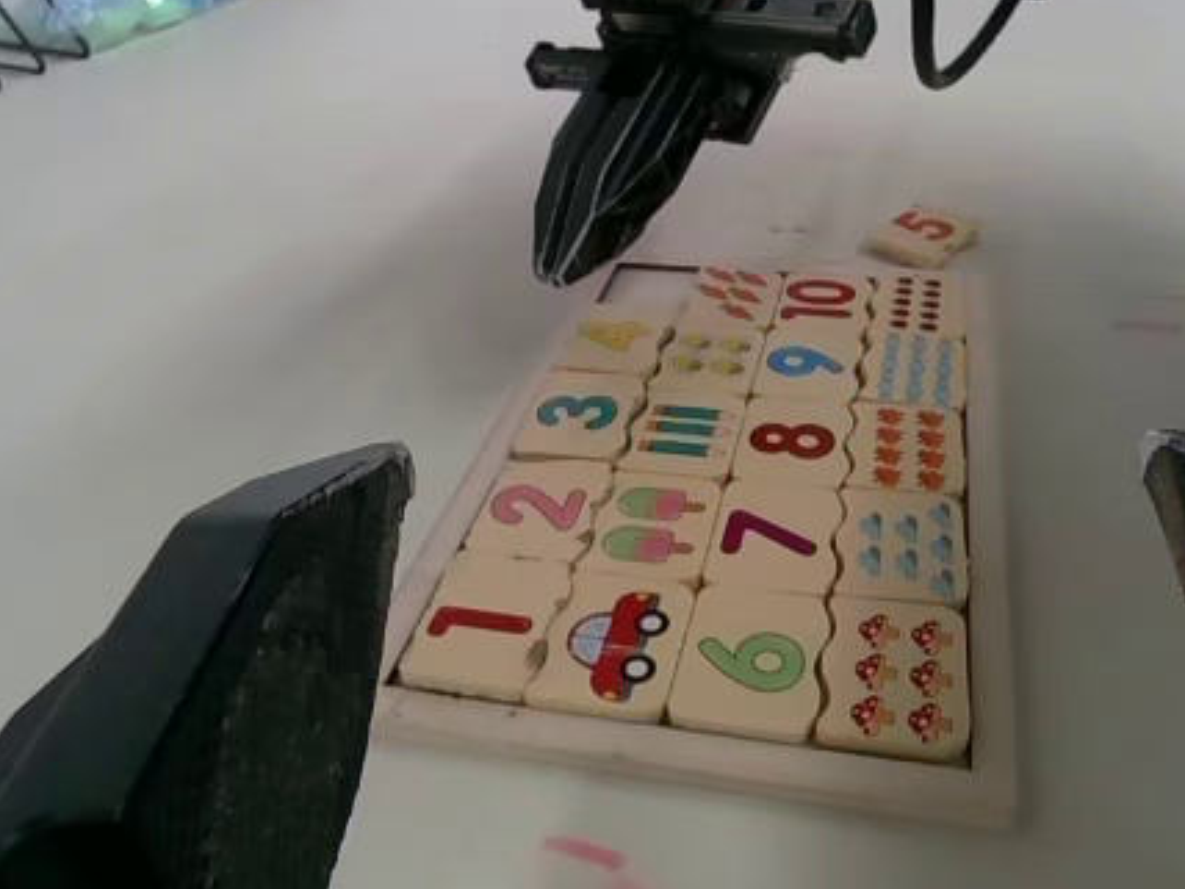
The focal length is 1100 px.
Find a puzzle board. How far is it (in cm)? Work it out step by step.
Pixel: (712, 563)
Endpoints: (460, 487), (1004, 555)
Span in the image = sqrt((1004 - 460)**2 + (555 - 487)**2) = 548 px
Real span ~ 13.0 cm
Distance = focal length * real span / span in the image = 1100 * 13.0 / 548 = 26.1 cm
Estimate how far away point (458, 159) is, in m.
0.455
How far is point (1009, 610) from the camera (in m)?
0.232
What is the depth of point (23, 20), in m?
0.618
